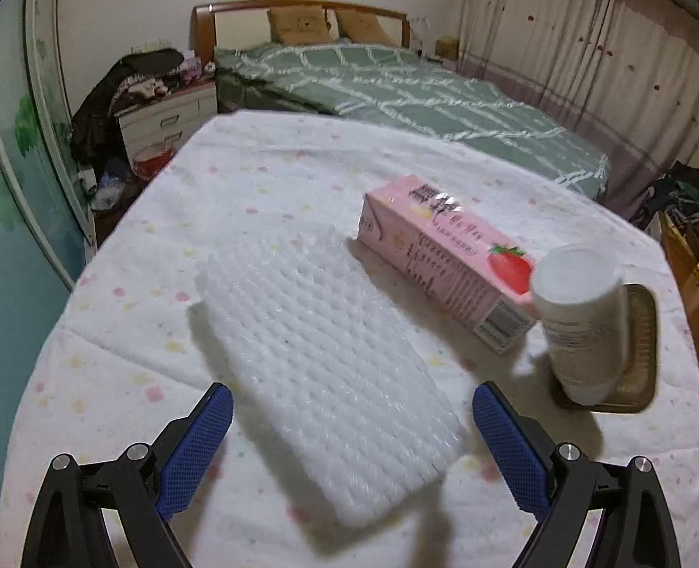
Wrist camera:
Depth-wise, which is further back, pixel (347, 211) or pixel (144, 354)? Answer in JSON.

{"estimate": "pixel (347, 211)"}

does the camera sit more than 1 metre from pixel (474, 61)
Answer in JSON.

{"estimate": true}

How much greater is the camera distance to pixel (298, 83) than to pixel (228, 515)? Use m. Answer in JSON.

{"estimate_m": 1.002}

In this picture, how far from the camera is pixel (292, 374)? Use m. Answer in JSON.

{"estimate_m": 0.121}

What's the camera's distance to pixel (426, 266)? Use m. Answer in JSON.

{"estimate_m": 0.170}

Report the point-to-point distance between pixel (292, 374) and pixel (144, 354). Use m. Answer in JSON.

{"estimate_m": 0.087}

